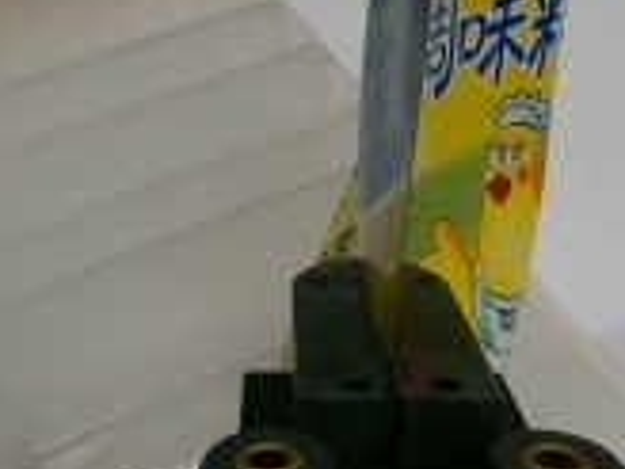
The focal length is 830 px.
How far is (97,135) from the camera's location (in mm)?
226

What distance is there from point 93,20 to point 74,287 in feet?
0.332

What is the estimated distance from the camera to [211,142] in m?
0.232

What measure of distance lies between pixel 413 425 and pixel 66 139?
170 mm

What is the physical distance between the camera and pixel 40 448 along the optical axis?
0.221m

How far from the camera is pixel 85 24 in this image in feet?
0.879

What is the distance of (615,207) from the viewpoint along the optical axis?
0.966ft

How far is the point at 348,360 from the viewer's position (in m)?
0.089

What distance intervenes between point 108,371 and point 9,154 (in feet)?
0.211

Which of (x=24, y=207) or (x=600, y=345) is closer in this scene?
(x=24, y=207)

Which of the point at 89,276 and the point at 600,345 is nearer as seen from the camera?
the point at 89,276

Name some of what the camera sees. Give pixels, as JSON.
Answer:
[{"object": "yellow pouch", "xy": [466, 70]}, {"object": "clear plastic tray", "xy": [47, 150]}]

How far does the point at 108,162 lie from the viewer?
0.734 ft

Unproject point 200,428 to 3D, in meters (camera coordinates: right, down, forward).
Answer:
(-0.032, 0.055, 0.230)

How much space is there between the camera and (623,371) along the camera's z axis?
0.808ft

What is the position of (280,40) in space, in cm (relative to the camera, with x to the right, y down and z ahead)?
(-1.0, -6.0, 26.0)
